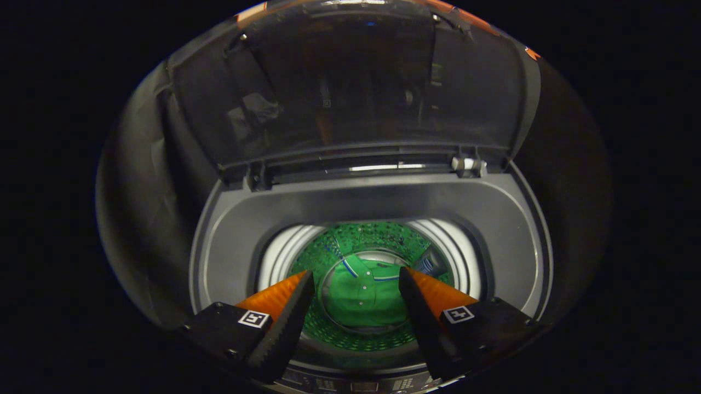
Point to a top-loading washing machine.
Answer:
(235,235)

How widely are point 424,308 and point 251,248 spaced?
0.578ft

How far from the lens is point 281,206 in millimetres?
170

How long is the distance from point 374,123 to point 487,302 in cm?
17.0

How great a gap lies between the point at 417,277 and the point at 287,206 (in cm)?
14.0

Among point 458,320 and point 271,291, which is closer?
point 458,320

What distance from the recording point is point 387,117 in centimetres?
13.2

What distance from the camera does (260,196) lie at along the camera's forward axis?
0.519 ft

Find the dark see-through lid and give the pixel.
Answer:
(351,87)

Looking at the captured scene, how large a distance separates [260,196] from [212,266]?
0.298ft

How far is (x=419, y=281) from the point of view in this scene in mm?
118

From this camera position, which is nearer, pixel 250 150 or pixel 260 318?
pixel 260 318

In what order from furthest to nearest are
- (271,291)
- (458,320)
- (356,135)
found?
(356,135) > (271,291) > (458,320)

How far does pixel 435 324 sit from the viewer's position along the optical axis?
65 millimetres

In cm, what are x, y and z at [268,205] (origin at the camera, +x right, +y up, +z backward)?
(-8.8, -0.1, -16.7)

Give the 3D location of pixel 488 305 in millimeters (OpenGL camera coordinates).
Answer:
(74, -64, -62)

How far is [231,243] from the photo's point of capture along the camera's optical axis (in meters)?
0.142

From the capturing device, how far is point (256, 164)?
169 millimetres

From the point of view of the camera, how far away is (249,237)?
16.6 centimetres

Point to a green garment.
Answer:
[364, 293]
